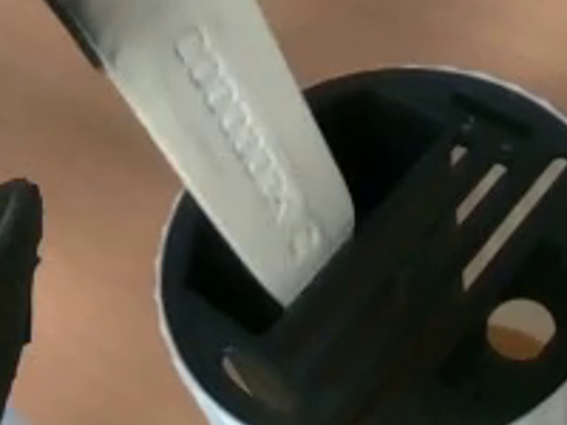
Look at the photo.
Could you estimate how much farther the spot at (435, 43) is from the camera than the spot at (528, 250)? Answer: About 34.5 cm.
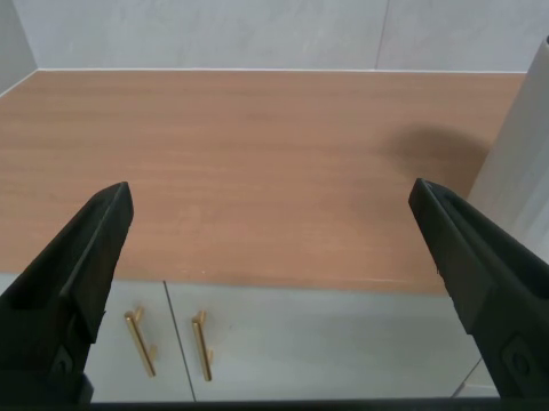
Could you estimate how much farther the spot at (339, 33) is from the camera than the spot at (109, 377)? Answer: About 24.1 cm.
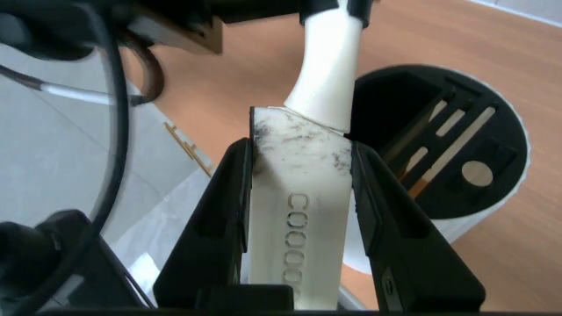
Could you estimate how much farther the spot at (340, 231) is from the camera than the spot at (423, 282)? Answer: About 5.8 cm.
